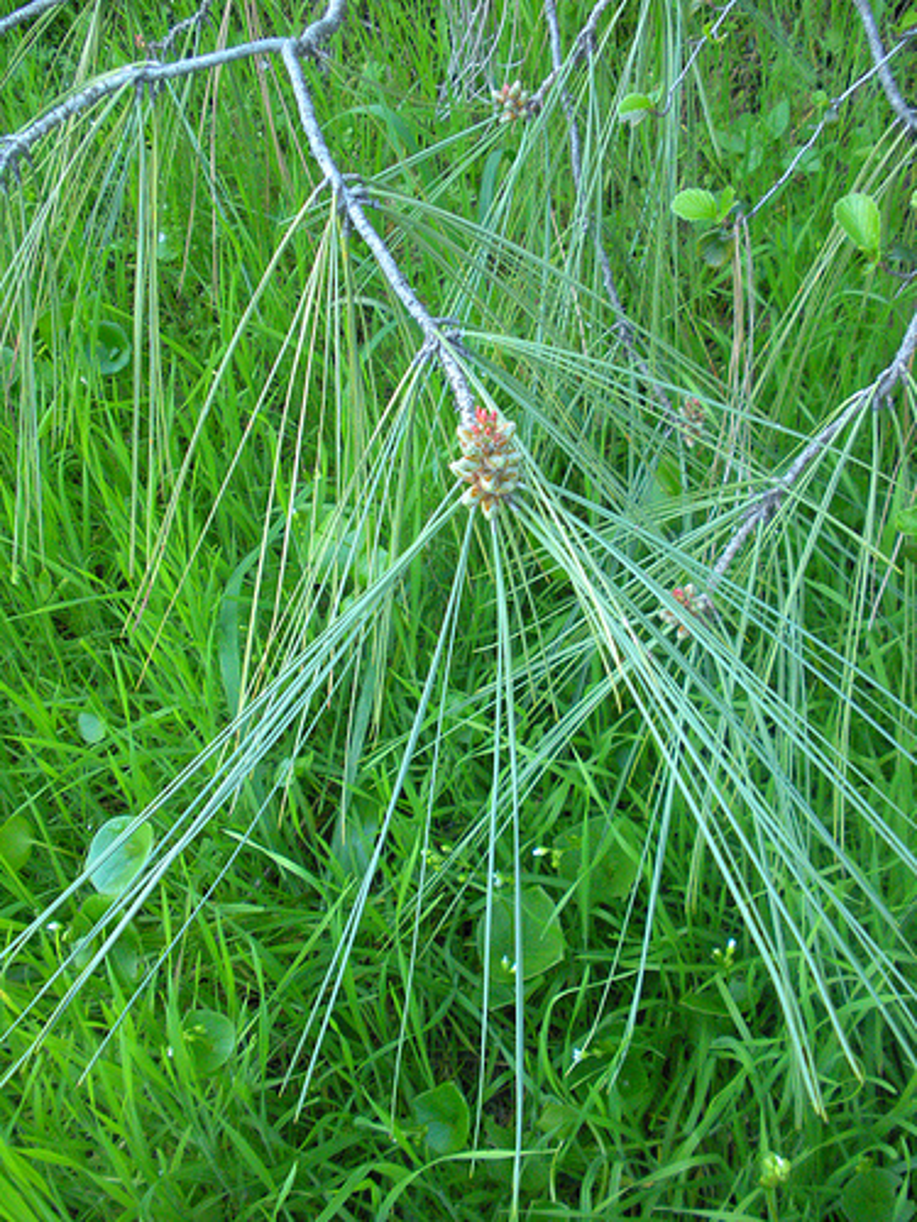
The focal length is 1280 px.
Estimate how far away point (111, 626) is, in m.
0.782
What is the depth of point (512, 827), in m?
0.641
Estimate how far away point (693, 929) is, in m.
0.607
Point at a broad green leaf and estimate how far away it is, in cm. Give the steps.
Location: (600, 856)
Edges: (566, 832), (632, 883)
Apparent size = sqrt((632 - 566)^2 + (883 - 832)^2) = 83 px
Physical size ≈ 4.2 cm
Distance from the camera = focal length * physical size / apparent size = 1280 * 4.2 / 83 = 64.8 cm
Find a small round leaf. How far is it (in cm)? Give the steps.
Location: (121, 856)
Edges: (99, 890), (130, 817)
Apparent size = sqrt((130 - 99)^2 + (890 - 817)^2) = 79 px
Physical size ≈ 4.1 cm
Distance from the camera = focal length * physical size / apparent size = 1280 * 4.1 / 79 = 66.4 cm
